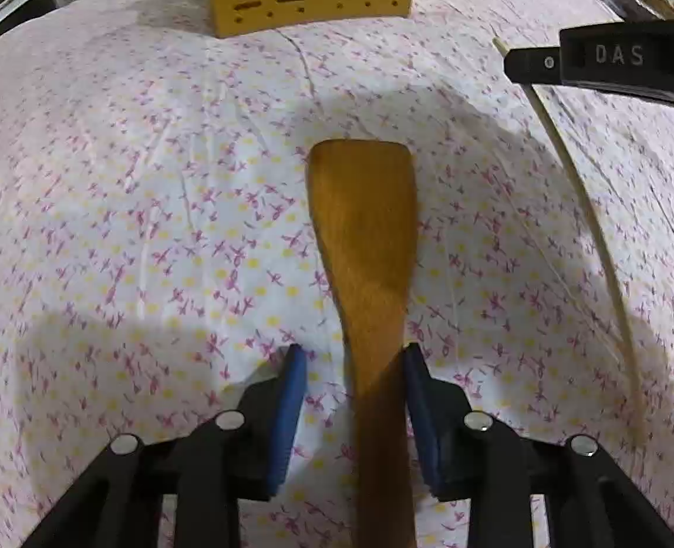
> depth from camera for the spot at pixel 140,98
17.6 cm
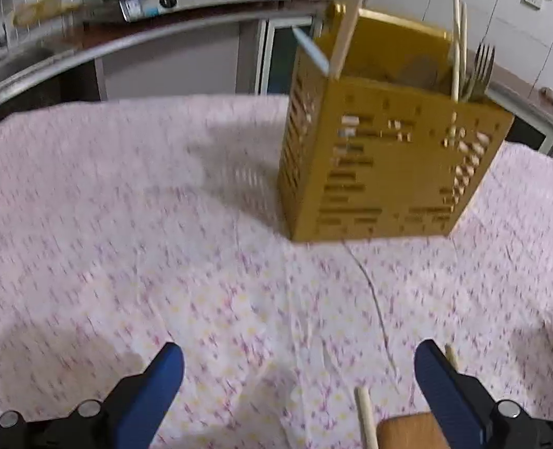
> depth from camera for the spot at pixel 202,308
19.4 cm
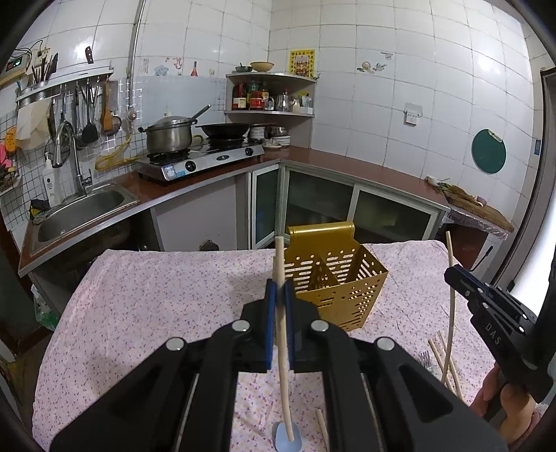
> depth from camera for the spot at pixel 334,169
123.8 cm
